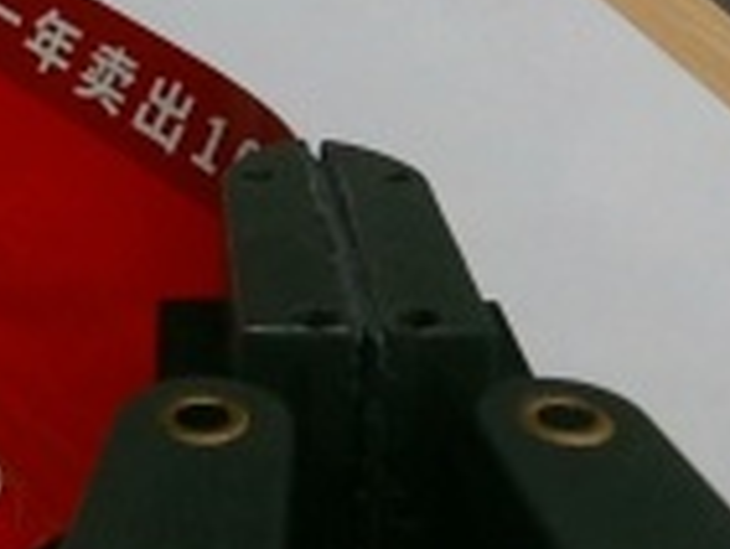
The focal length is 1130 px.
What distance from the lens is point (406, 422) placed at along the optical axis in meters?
0.081

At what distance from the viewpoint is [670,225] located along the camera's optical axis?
1.086 ft

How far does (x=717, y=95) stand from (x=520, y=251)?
0.156 m

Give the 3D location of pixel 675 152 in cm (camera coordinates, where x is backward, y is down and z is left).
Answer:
(-35.2, -3.8, -9.2)

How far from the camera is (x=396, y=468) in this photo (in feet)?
0.268

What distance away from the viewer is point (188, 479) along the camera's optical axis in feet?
0.214

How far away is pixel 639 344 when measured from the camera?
11.76 inches

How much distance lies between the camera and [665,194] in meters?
0.338

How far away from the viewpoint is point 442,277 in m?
0.088

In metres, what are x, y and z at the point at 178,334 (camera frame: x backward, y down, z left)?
(-0.089, 0.005, 0.015)

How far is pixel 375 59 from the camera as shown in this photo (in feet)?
1.037

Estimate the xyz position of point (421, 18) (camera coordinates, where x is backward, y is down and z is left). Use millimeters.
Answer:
(-337, -77, -16)

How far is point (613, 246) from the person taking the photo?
31.6cm

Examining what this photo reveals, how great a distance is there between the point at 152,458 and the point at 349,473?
0.064ft
